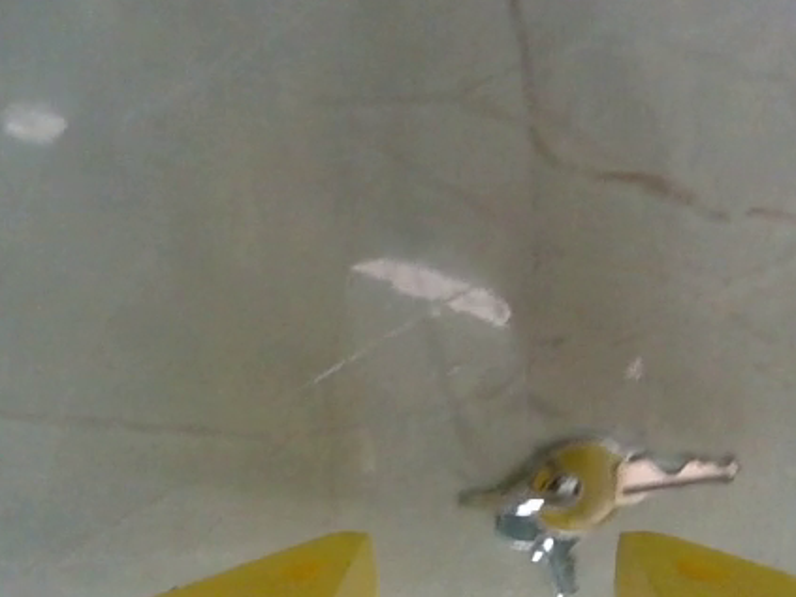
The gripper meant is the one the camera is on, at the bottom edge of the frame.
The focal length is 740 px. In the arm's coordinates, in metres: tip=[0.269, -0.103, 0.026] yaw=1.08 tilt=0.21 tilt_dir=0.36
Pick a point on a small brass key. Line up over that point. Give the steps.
Small brass key: at (588, 486)
Where the gripper would land: (481, 496)
Gap right in the picture ~ 0.015 m
Gap up in the picture ~ 0.000 m
Picture right, in the arm's axes = (cos(yaw), sin(yaw)) = (cos(1.08), sin(1.08)) = (0.471, 0.882)
Picture up, in the arm's axes = (-sin(yaw), cos(yaw)) = (-0.882, 0.471)
Move = gap right * picture right + gap up * picture up = 0.015 * (0.471, 0.882) + 0.000 * (-0.882, 0.471) = (0.007, 0.013) m
Goal = tip + move = (0.269, -0.103) + (0.007, 0.013) = (0.276, -0.090) m
Length of the move = sqrt(0.007**2 + 0.013**2) = 0.015 m
Lined up before the move (within 0.02 m)? 0.015 < 0.02, so yes
